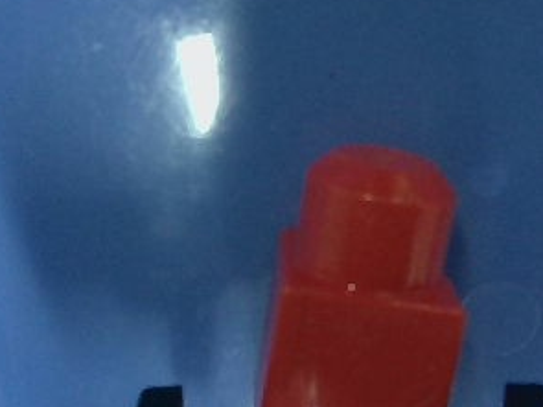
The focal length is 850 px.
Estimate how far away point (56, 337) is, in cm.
17.5
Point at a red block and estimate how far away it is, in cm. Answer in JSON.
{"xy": [370, 317], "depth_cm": 14.3}
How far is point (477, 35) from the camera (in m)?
0.162
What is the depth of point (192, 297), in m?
0.174
